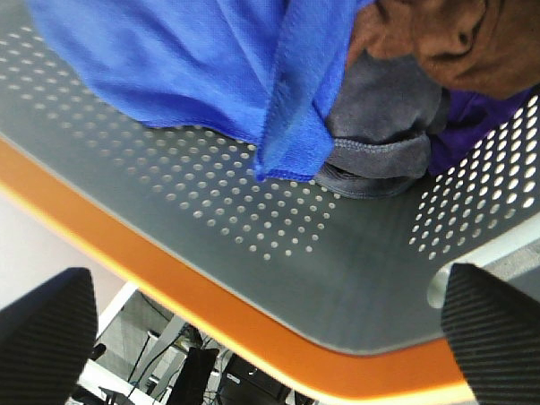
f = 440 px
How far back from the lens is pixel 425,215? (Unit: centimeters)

28.0

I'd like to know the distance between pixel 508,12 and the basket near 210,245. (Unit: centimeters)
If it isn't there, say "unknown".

20.3

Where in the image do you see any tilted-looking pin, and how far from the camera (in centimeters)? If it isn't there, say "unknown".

unknown

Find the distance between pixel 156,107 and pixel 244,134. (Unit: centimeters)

6.4

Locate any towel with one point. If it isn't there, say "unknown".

165,58

